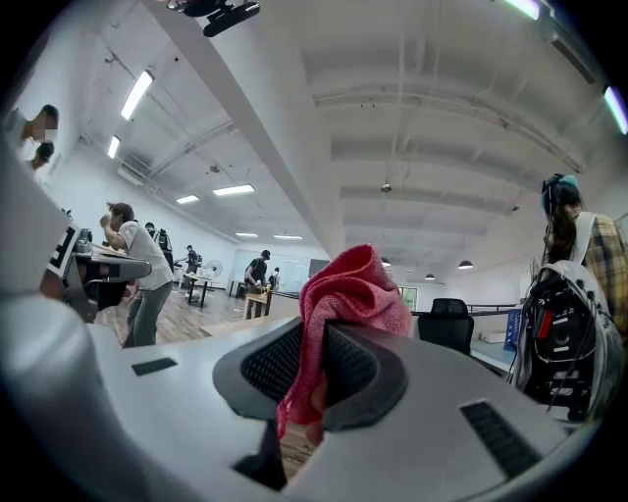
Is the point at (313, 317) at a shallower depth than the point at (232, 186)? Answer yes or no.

Yes

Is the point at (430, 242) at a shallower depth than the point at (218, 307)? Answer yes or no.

No

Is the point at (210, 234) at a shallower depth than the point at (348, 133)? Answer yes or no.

No

